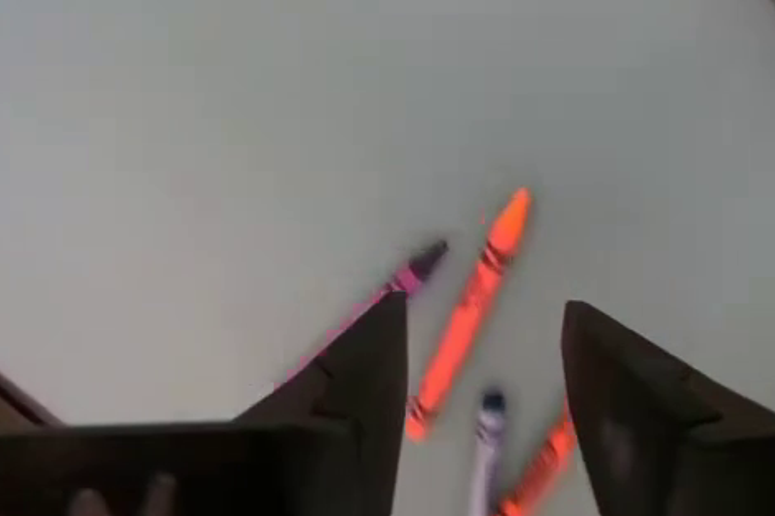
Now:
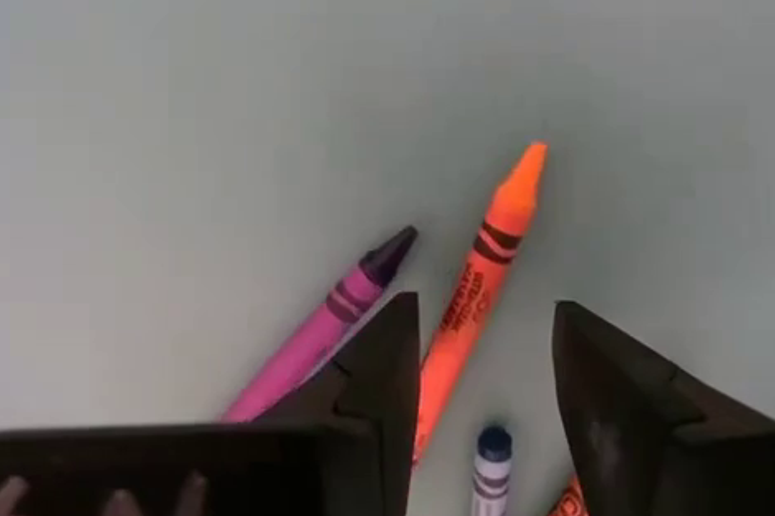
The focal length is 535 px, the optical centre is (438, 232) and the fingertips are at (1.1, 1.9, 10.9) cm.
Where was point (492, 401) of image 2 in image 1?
[493, 370]
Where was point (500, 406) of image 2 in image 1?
[499, 374]
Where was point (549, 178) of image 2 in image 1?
[533, 214]
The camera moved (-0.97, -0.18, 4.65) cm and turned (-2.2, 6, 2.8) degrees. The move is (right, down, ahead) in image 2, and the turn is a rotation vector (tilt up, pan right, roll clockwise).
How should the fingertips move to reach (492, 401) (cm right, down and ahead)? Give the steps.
In image 1: (493, 370)
Lens distortion: small
Without the rotation = (493, 370) rotated by (2.2, -6, -2.8) degrees = (443, 346)
Parallax in y = 346 - 401 = -55 px
Pixels from centre = 346 - 232 = 114 px
Depth = (focal length * move down - pixels from centre * move ahead) / parallax = (535 * (-0.18) - 114 * 4.65) / (-55) = (-96.3 - 530.1) / (-55) = -626.4 / (-55) = 11.4 cm
Right of the camera = (x - centre x) * depth / focal length = (492 - 438) * 11.4 / 535 = 1.2 cm
Down from the camera = (y - centre y) * depth / focal length = (401 - 232) * 11.4 / 535 = 3.6 cm
Offset = (right, down, depth) - fingertips = (1.2, 3.6, 11.4) - (1.1, 1.9, 10.9) = (0.1, 1.7, 0.5) cm
Would closing now pinch that exact spot? no
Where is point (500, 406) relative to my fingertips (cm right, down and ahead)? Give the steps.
In image 1: (499, 374)
Lens distortion: small
Without the rotation = (499, 374) rotated by (2.2, -6, -2.8) degrees = (449, 350)
Parallax in y = 350 - 406 = -56 px
Pixels from centre = 350 - 232 = 118 px
Depth = (focal length * move down - pixels from centre * move ahead) / parallax = (535 * (-0.18) - 118 * 4.65) / (-56) = (-96.3 - 548.7) / (-56) = -645 / (-56) = 11.5 cm
Right of the camera = (x - centre x) * depth / focal length = (500 - 438) * 11.5 / 535 = 1.3 cm
Down from the camera = (y - centre y) * depth / focal length = (406 - 232) * 11.5 / 535 = 3.7 cm
Offset = (right, down, depth) - fingertips = (1.3, 3.7, 11.5) - (1.1, 1.9, 10.9) = (0.2, 1.8, 0.6) cm
Would closing now pinch that exact spot? no
